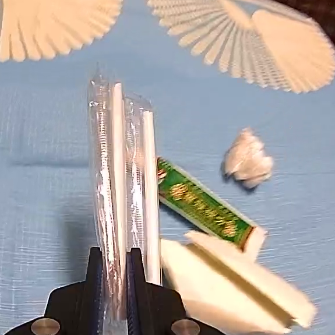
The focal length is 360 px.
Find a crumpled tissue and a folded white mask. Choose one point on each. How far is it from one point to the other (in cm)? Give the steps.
Crumpled tissue: at (247, 154), depth ~ 23.7 cm
Folded white mask: at (233, 285), depth ~ 17.8 cm
Gap in the image plane ~ 7.8 cm
Depth gap = 23.7 - 17.8 = 5.9 cm
Total distance = sqrt(gap in the image plane**2 + depth gap**2) = sqrt(7.8**2 + 5.9**2) = 9.8 cm
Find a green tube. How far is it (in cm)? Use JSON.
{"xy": [204, 209], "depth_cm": 23.4}
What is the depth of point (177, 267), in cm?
18.5
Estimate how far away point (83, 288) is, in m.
0.09
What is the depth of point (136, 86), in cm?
29.4
